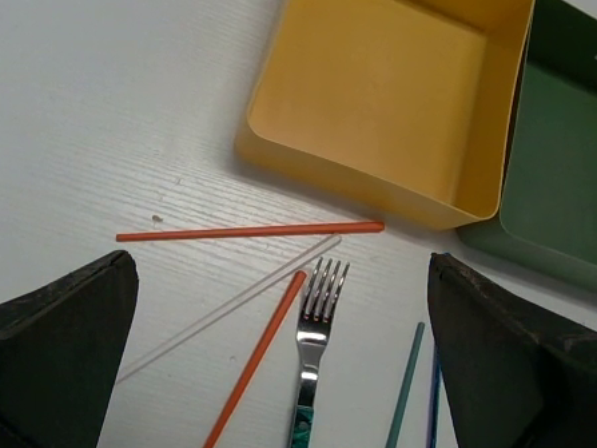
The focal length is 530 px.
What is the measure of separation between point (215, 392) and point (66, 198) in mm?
158

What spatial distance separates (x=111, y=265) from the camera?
132 millimetres

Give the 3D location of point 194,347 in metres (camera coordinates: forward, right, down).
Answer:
(0.343, -0.068, 0.080)

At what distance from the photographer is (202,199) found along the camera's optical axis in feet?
1.183

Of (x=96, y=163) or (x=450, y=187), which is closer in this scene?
(x=96, y=163)

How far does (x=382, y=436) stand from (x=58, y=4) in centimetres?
37.4

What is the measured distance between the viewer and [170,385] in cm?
33.5

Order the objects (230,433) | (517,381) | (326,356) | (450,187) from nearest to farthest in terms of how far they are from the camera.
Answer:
(517,381) → (230,433) → (326,356) → (450,187)

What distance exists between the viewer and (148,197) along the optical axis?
0.351m

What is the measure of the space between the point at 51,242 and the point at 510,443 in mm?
307

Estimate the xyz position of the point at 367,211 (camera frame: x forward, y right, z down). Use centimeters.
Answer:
(39.2, 5.2, -0.9)

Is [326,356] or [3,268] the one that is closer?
[3,268]

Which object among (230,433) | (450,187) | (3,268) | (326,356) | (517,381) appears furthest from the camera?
(450,187)

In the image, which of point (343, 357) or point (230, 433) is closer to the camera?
point (230, 433)

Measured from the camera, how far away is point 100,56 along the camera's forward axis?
358mm

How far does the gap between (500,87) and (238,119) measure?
0.204m

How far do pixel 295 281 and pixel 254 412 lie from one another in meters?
0.090

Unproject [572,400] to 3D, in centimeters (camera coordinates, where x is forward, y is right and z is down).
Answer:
(7.0, 3.7, 2.4)

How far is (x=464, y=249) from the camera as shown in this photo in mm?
412

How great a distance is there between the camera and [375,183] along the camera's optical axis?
0.349m

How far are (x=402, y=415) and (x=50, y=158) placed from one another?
0.970 ft

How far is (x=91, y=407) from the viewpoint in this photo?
120 mm

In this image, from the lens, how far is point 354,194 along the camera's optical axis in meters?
0.377
